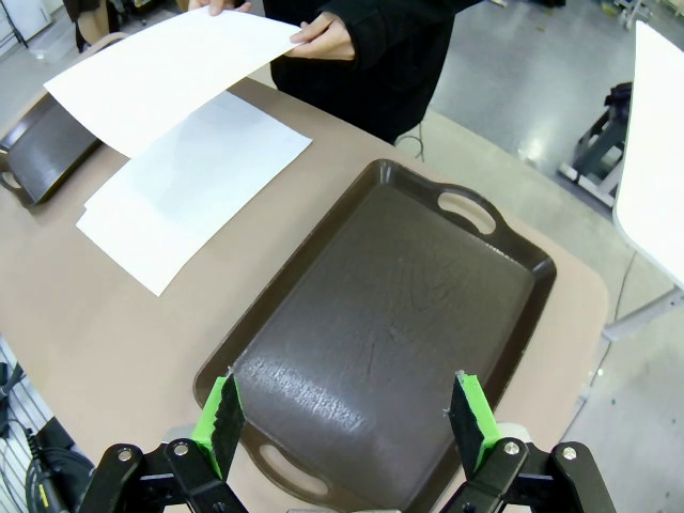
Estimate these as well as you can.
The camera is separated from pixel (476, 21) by 221.3 cm.
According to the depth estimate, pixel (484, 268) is 46.8 cm from the camera.
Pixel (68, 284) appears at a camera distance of 45.2 cm.
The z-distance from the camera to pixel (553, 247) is 48.9 cm.
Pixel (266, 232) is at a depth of 48.8 cm.
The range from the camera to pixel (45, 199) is 49.9 cm.
